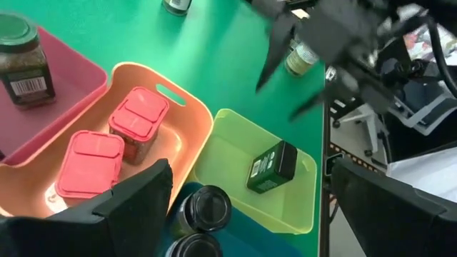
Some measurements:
If the lid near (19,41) rolls and bumps the black-lidded jar near (203,215), does the black-lidded jar near (203,215) get pushed left or right as the camera sees it? -> right
If someone said the lid is to the right of the black-lidded jar near (203,215) in this photo, would they be right? -> no
Suppose a sheet of paper hides the photo's right half. Would most of the green-lidded jar near (24,68) be hidden? -> no
If air were blown at the green-lidded jar near (24,68) from the outside inward toward the photo's middle, which way would the green-lidded jar near (24,68) be pushed, left or right? -> right
